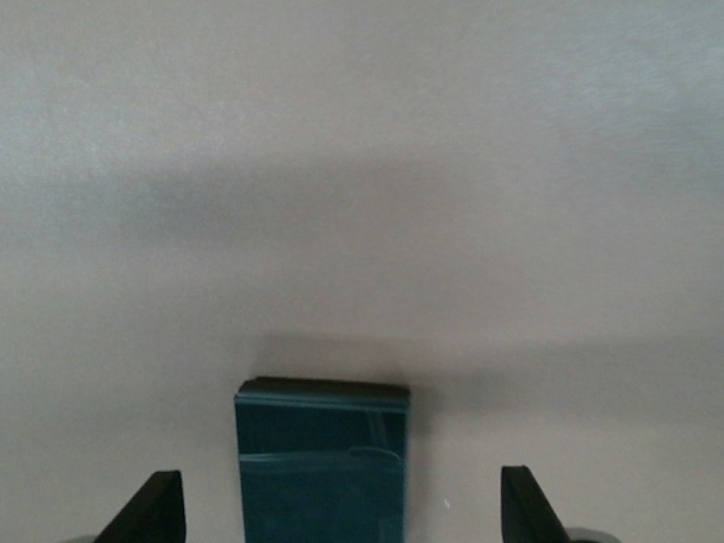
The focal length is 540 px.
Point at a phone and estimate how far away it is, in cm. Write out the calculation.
Pixel: (324, 476)
Edge pixels: (240, 472), (404, 478)
Size in the image = sqrt((404 - 240)^2 + (478 - 472)^2) = 164 px
True size: about 6.9 cm
Distance = focal length * true size / size in the image = 540 * 6.9 / 164 = 22.7 cm
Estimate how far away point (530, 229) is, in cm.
20.3
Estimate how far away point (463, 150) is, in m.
0.20
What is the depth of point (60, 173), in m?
0.22
